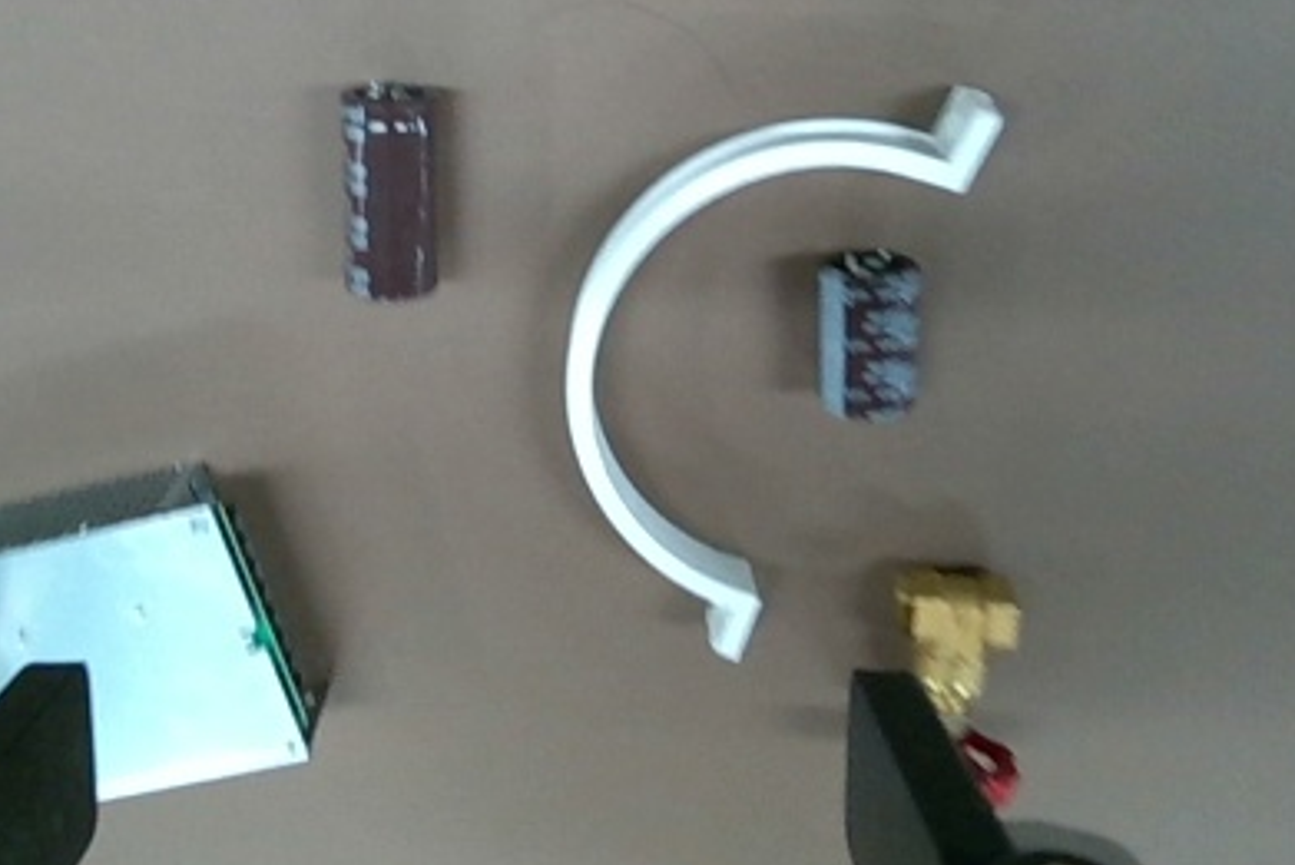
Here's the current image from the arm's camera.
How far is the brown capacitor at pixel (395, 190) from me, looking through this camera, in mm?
379 mm

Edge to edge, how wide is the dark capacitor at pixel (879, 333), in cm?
3 cm

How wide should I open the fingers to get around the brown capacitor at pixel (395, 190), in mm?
27 mm

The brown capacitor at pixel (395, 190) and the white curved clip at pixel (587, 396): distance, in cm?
9 cm

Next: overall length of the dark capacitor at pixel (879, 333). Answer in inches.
2 in

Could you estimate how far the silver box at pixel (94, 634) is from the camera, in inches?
16 in

